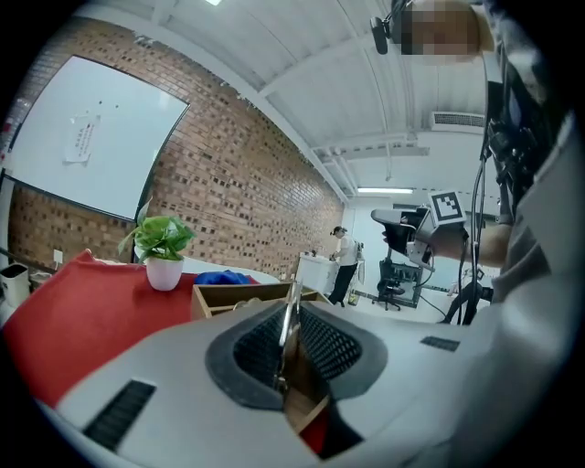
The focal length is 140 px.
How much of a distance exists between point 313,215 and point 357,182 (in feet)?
8.119

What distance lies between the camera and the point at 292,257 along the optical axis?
2990mm

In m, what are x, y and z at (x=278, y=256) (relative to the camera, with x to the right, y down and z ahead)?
(-0.262, 0.464, 2.636)

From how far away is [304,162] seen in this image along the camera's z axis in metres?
2.912

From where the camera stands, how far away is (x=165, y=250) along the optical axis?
1.032ft

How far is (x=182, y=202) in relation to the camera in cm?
127.7

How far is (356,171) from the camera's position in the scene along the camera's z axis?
3.909m

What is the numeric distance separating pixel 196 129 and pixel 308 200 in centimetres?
253.7

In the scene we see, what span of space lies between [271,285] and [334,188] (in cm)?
449.4

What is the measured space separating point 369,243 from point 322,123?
4.087 meters

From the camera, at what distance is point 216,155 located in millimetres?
1472

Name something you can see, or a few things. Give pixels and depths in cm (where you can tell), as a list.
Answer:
- clip [288,320]
- box [237,294]: 21.0 cm

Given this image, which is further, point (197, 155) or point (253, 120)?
point (253, 120)

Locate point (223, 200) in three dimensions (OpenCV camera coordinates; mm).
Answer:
(-883, -411, 1663)

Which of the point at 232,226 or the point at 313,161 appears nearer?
the point at 232,226

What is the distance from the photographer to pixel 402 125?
71.36 inches

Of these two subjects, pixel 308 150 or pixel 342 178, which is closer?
pixel 308 150

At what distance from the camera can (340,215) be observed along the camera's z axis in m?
5.057
